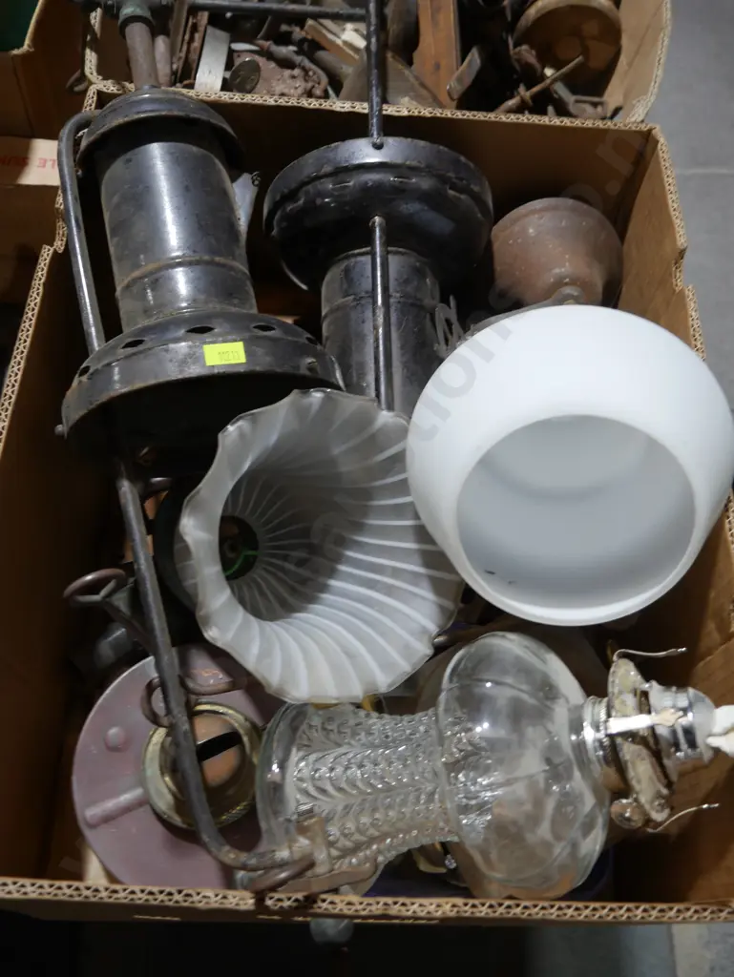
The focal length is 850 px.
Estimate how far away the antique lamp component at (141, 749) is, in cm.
50.7
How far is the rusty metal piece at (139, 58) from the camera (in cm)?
61.0
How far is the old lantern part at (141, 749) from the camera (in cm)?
50.7
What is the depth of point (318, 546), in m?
0.423
